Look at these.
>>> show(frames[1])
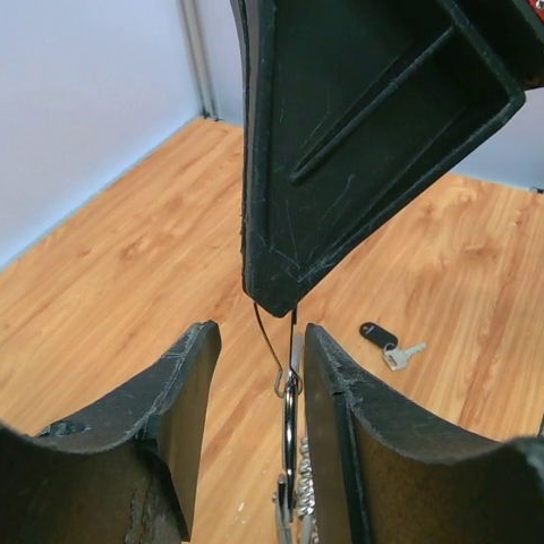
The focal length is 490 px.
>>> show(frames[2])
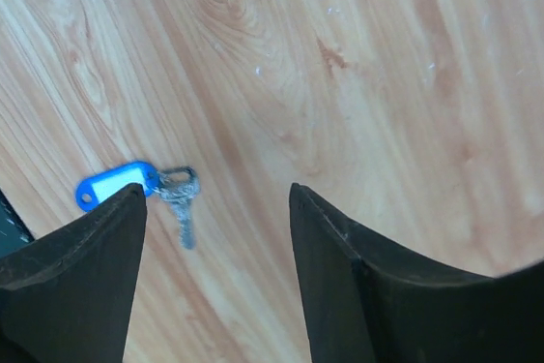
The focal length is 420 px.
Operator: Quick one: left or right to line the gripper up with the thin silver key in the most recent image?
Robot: Left.
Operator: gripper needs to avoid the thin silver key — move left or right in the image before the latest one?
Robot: Left.
